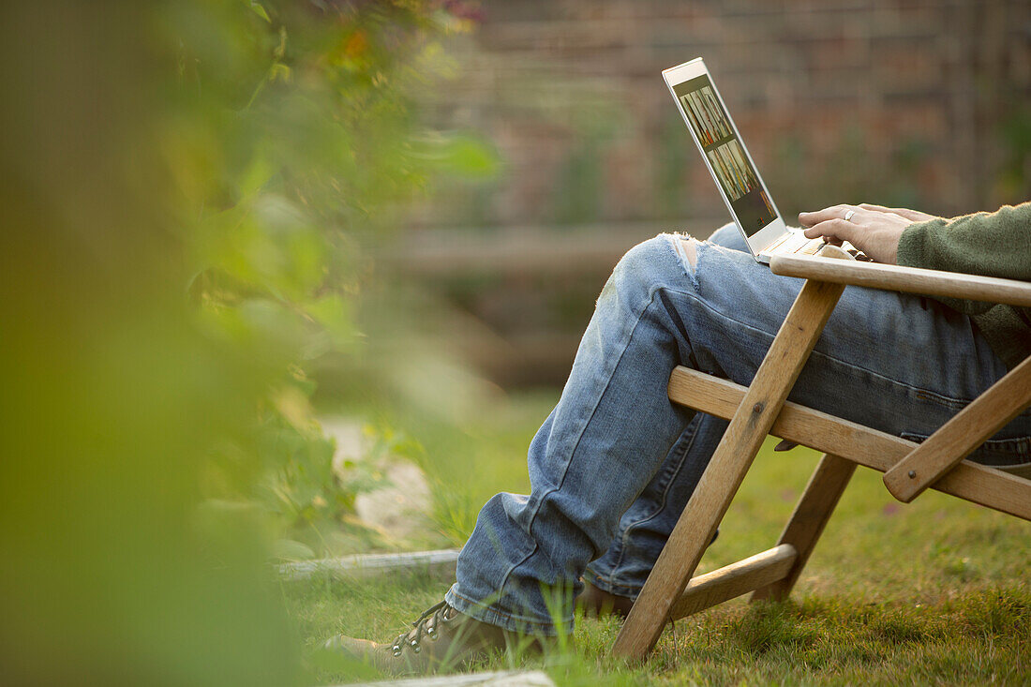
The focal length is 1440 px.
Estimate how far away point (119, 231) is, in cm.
79.7
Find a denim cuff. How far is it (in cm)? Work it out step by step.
Pixel: (505, 617)
Opposite edges: (444, 599), (571, 634)
Size in the image = √((571 - 444)² + (634 - 599)²) = 132 px
True size ≈ 14.5 cm
Depth = focal length × true size / size in the image = 1440 × 14.5 / 132 = 158.2 cm
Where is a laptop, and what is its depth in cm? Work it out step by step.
Pixel: (739, 170)
Opposite edges: (670, 68), (796, 254)
Size in the image = √((796 - 670)² + (254 - 68)²) = 225 px
True size ≈ 28.0 cm
Depth = focal length × true size / size in the image = 1440 × 28.0 / 225 = 179.2 cm
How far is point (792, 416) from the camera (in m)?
1.602
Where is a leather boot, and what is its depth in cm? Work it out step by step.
Pixel: (435, 643)
Opposite edges: (328, 649), (538, 638)
Size in the image = √((538 - 328)² + (649 - 638)²) = 210 px
True size ≈ 23.3 cm
Depth = focal length × true size / size in the image = 1440 × 23.3 / 210 = 159.8 cm
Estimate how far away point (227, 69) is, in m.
0.827
